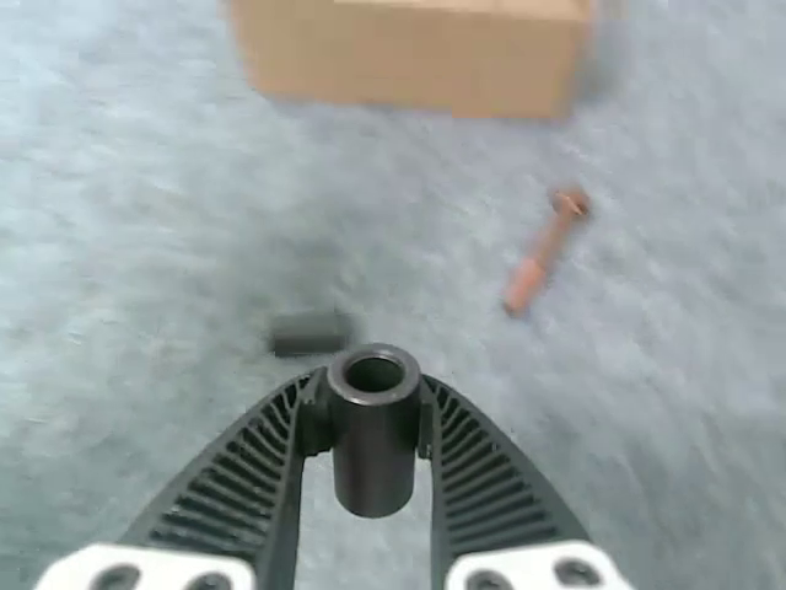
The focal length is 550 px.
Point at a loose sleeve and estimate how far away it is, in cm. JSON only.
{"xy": [310, 333], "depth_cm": 24.7}
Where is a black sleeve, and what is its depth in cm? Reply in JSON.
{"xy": [371, 424], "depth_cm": 11.5}
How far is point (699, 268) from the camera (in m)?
0.275
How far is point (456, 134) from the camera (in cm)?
32.4
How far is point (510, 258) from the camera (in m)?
0.281
